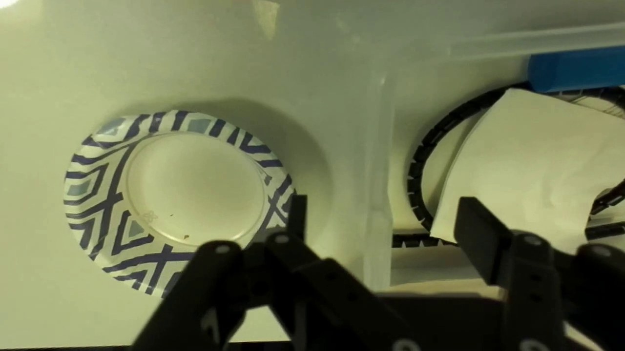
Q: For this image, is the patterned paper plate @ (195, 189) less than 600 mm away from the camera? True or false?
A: true
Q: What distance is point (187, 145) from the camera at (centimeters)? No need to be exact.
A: I'd estimate 25 cm.
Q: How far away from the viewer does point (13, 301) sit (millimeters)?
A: Close to 315 mm.
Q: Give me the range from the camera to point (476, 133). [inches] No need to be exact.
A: Estimated at 10 in.
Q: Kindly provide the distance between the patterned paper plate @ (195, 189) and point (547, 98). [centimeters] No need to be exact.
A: ~25 cm
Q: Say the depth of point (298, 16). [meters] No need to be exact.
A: I'd estimate 0.22 m.
